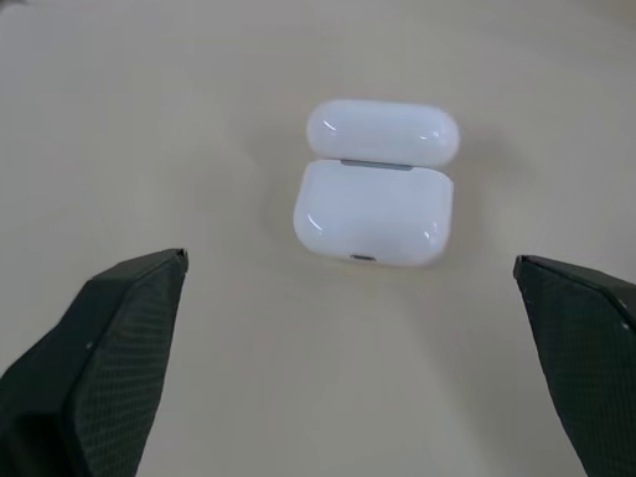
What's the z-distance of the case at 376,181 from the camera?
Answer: 16.4 centimetres.
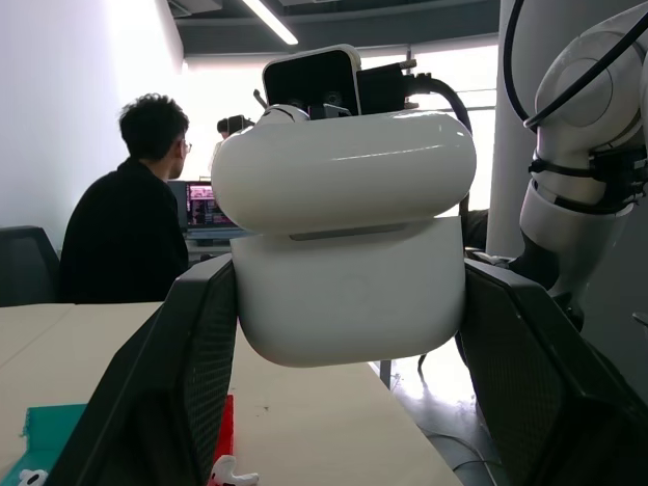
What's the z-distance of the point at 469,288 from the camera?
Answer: 8.6 centimetres.
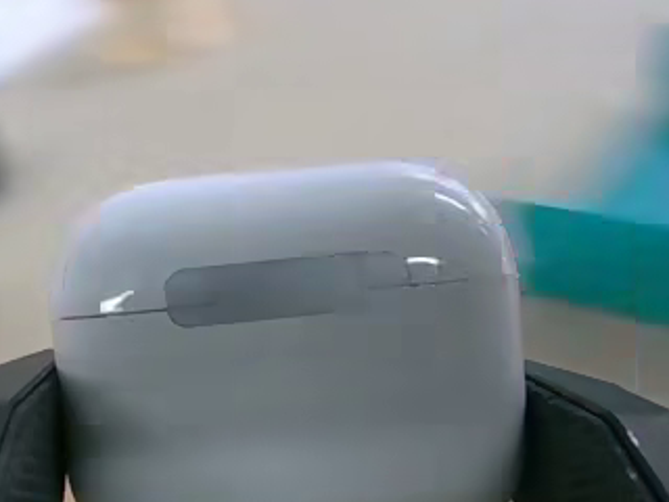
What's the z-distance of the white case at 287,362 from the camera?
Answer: 8.8 centimetres.
